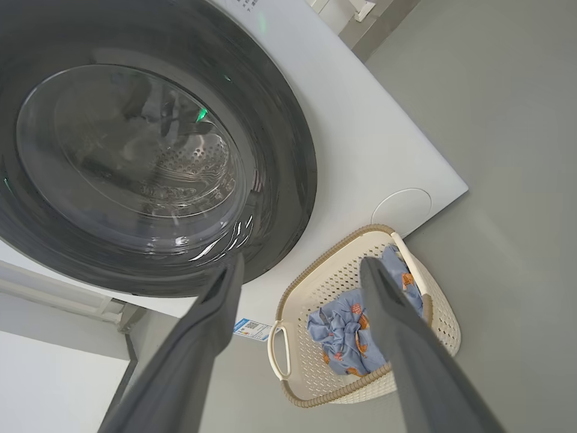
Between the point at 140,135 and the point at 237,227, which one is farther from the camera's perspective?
the point at 237,227

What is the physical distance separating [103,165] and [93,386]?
199.3 cm

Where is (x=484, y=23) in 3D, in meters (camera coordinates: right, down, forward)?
(0.464, -0.458, 0.682)

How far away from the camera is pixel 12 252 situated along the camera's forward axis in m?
0.488

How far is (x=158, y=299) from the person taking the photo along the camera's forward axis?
0.595 m

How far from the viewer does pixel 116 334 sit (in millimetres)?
2026

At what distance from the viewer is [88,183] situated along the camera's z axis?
45.2 centimetres

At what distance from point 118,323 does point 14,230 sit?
194.7cm

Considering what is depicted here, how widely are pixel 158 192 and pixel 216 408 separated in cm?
66.5

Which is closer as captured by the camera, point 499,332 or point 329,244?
point 499,332

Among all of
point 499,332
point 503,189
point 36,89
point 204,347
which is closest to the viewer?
point 204,347

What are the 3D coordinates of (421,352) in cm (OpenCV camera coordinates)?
(3.1, 3.2, 7.0)

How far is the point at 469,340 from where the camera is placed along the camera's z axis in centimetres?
42.1

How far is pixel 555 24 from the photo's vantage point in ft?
1.745

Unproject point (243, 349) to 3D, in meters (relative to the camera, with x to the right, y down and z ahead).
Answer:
(-0.130, 0.377, 0.856)

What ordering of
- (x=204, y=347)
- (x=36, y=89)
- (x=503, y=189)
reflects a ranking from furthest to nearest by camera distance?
(x=503, y=189) → (x=36, y=89) → (x=204, y=347)

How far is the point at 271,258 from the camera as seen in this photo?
497 millimetres

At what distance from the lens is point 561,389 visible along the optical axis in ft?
1.058

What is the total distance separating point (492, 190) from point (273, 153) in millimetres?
381

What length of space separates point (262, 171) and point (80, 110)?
0.240 m

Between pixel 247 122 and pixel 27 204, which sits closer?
pixel 247 122

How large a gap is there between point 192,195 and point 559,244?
0.534 meters

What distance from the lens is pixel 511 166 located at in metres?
0.485
